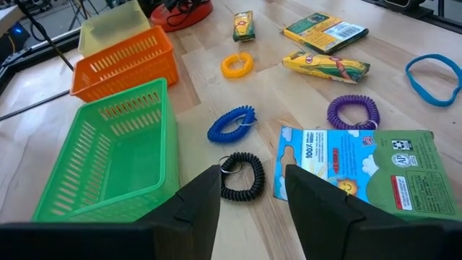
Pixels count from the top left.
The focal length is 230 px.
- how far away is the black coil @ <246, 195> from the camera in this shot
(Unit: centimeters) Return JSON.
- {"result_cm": 20.3}
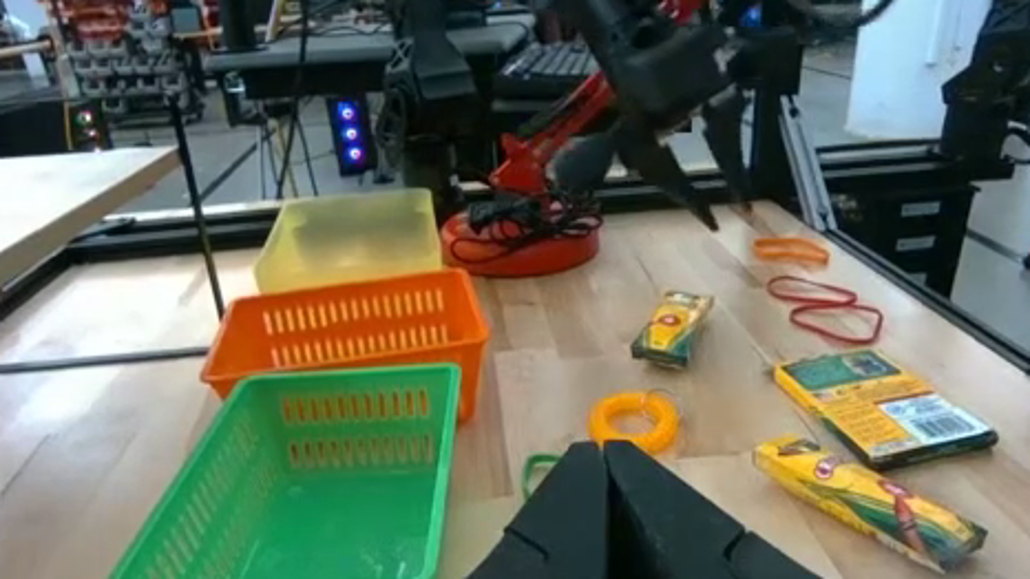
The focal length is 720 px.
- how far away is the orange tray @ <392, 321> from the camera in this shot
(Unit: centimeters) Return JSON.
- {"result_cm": 47.8}
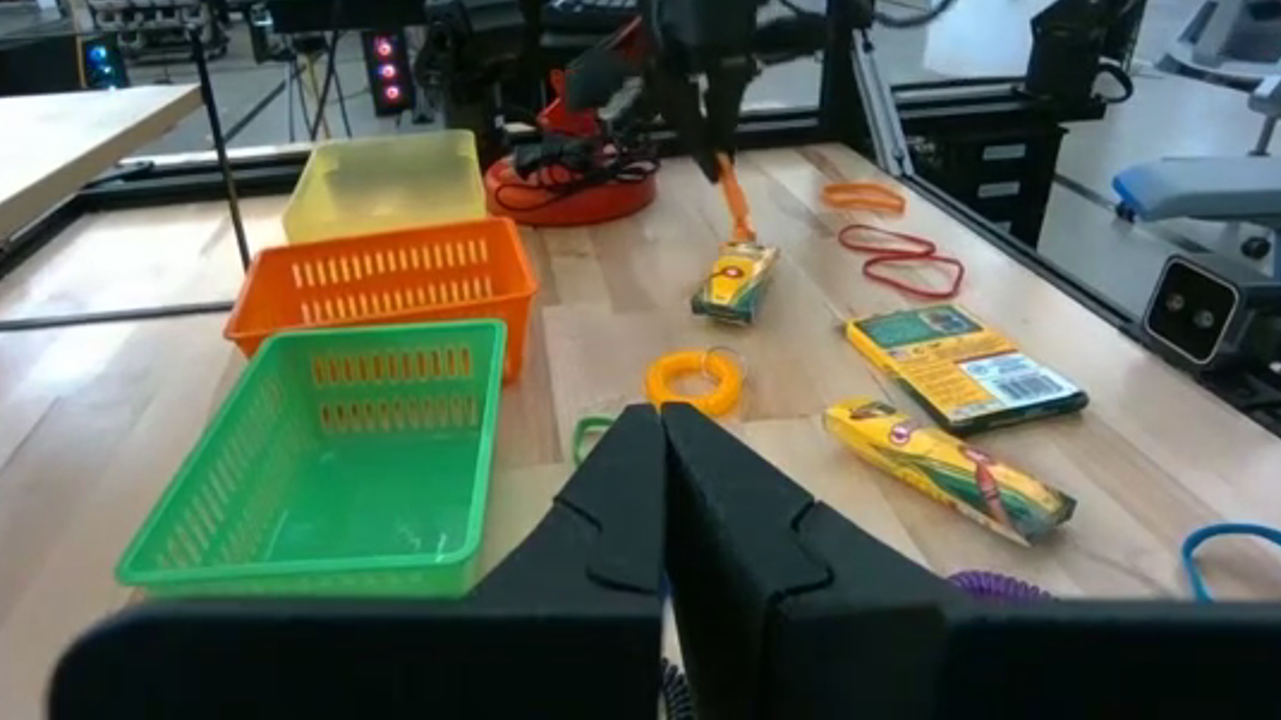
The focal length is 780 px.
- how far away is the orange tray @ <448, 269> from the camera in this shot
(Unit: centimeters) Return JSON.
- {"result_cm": 48.0}
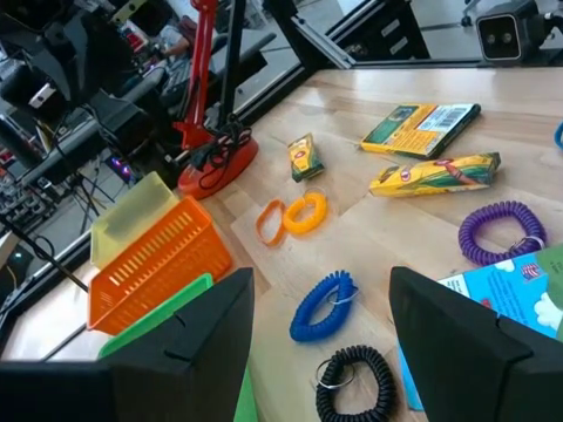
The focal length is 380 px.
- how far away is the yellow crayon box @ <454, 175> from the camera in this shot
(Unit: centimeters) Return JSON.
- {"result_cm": 27.6}
